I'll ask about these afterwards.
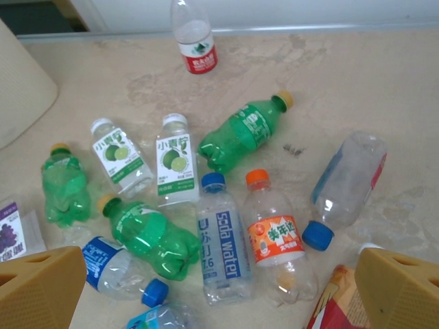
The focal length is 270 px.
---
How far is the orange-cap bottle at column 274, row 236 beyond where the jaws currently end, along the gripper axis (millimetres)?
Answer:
approximately 157 mm
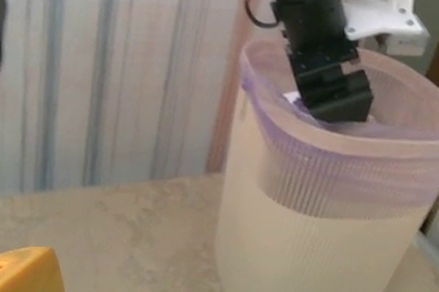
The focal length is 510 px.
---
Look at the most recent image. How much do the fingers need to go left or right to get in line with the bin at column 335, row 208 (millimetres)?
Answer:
right by 58 mm
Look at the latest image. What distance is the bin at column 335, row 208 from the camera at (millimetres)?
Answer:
approximately 516 mm
